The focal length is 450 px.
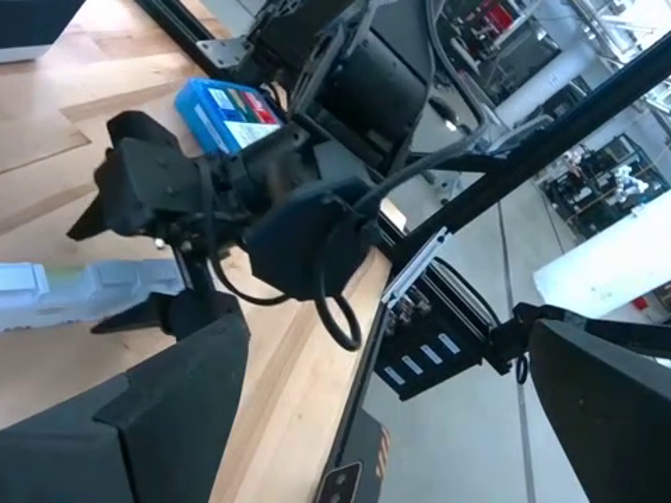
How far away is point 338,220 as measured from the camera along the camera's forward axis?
237mm

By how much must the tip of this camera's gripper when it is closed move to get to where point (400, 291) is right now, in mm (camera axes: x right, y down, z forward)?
(85, 40, 568)

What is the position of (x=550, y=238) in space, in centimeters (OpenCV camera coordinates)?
(248.9, -15.4, 516.1)

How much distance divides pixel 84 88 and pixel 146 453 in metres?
0.53

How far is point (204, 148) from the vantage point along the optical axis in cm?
57.1

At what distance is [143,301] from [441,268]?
1.918 ft

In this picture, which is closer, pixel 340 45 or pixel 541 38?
pixel 340 45

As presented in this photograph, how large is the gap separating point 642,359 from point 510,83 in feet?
16.17

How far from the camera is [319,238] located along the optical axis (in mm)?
241

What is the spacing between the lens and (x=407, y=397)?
2.795 feet

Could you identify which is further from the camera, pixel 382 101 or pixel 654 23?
pixel 654 23

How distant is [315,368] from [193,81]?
38.1cm

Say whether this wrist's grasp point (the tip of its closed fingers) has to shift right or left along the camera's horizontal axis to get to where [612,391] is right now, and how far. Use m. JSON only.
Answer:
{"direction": "right", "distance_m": 0.034}

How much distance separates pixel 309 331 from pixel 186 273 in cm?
24.8

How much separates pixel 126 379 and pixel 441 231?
2.128 feet

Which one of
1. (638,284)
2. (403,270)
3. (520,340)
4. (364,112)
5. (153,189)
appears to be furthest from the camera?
(638,284)

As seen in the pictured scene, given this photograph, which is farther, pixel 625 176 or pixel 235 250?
pixel 625 176

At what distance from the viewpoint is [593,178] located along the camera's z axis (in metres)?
4.63

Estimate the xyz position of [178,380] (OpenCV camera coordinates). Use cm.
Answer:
(-2.5, 2.0, 7.2)

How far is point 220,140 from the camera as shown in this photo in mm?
557

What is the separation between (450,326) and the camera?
0.77 m

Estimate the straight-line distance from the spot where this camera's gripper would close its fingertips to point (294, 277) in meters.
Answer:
0.15

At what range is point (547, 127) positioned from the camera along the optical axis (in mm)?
574

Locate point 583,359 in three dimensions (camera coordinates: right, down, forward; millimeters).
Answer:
(46, 20, 83)

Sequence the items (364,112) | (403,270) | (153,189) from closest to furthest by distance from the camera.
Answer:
(153,189), (364,112), (403,270)

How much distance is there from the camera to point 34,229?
35.7cm

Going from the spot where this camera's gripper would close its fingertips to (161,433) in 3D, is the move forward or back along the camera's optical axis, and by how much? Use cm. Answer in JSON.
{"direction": "back", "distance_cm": 4.2}
